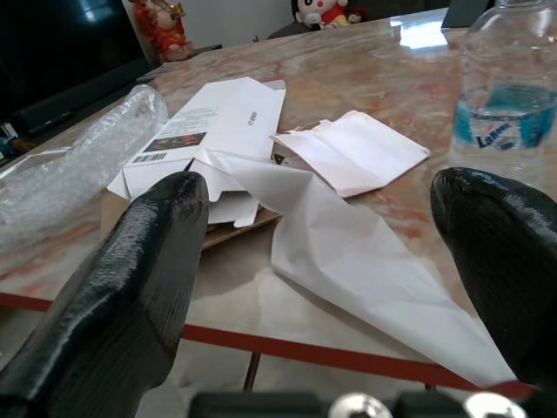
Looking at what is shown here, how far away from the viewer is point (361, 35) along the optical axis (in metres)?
0.725

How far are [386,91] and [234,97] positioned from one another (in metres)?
0.187

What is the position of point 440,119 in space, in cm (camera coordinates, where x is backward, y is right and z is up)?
(-34.2, 16.2, 8.6)

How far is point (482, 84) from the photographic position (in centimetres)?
19.5

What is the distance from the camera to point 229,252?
0.248 meters

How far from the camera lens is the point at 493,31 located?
0.182 meters

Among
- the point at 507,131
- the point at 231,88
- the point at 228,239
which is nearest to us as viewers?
the point at 507,131

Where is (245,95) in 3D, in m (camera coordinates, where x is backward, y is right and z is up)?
(-0.419, -0.035, 0.133)

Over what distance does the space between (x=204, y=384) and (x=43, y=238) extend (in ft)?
2.534

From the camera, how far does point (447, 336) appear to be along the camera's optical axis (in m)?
0.163

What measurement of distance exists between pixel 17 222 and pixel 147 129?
0.137 m

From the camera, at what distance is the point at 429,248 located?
0.695 ft

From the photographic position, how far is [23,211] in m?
0.310

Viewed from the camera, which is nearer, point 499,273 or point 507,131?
point 499,273

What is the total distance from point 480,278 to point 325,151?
0.218 m

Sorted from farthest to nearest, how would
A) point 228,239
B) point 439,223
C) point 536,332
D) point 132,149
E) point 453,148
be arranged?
point 132,149 > point 228,239 > point 453,148 > point 439,223 > point 536,332

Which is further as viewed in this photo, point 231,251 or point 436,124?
point 436,124

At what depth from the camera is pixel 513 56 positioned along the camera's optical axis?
0.595 ft

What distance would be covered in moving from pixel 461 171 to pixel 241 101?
34.0 cm

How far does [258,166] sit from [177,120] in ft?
0.478

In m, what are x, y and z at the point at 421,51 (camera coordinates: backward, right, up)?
(-0.539, 0.226, 0.240)

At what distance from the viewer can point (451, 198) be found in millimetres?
88
